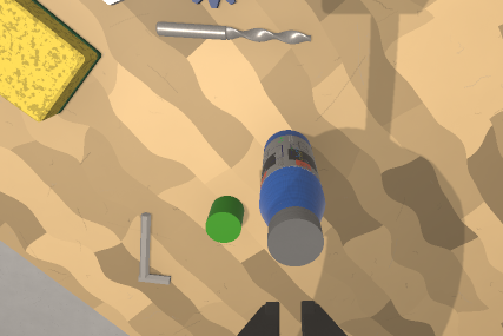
Input: Say the move that gets the fingers lined up with the drill bit at 226,33. Measure in centimetres. Roughly is fine. Answer in JSON. Positive means right and down.
Output: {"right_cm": -4, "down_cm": -10}
Input: Say the move that gets the fingers lined up with the sponge at 17,41. Measure in centimetres. Roughly is fine. Answer in JSON. Positive means right and down.
Output: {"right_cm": -19, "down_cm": -9}
Input: Which way is the cap at 225,219 from the fingertips, left or right, and how far? Measure in centimetres. Roughly is fine. Answer in JSON. Use signs: + is right.
Output: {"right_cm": -5}
Input: Up or down in my own frame, to aim at the bottle at 291,199? Answer in JSON.
Output: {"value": "up"}
Input: What's the distance between the gripper's fingertips and the surface at 338,308? Measure in centimetres. Roughly is fine. Answer in JSON.
Output: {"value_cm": 26}
Input: How far from the tips of my gripper is the hex key at 145,254? Measure in centimetres. Roughly is fine. Answer in JSON.
Output: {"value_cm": 24}
Input: In 3D, how far are the fingertips from the surface at 229,13? Measure in centimetres. Roughly is fine. Answer in JSON.
Output: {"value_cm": 22}
